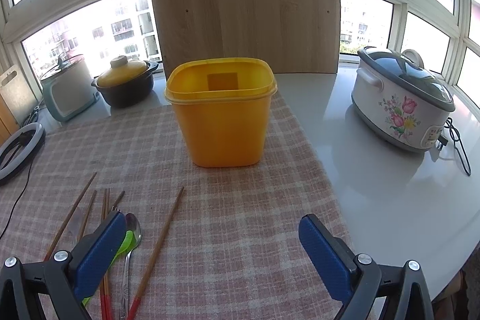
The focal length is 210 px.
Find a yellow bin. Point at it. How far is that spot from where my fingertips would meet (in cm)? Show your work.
Where the fingertips would meet: at (212, 209), depth ≈ 12.9 cm
Yellow bin: at (219, 99), depth ≈ 23.1 cm
Ahead = object depth − fingertip depth = 23.1 − 12.9 = 10.2 cm
Right of the fingertips ≈ 0.9 cm
Down from the fingertips ≈ -9.6 cm
Total distance = √(ahead² + right² + down²) = √(10.2² + 0.9² + (-9.6)²) = 14.0 cm
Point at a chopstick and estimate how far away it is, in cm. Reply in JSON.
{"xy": [157, 249], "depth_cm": 24.9}
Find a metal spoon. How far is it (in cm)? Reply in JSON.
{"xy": [133, 224], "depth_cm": 26.9}
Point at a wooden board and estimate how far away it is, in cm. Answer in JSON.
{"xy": [266, 1], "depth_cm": 44.2}
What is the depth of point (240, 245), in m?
0.243
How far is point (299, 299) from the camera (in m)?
0.180
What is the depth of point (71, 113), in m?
0.517
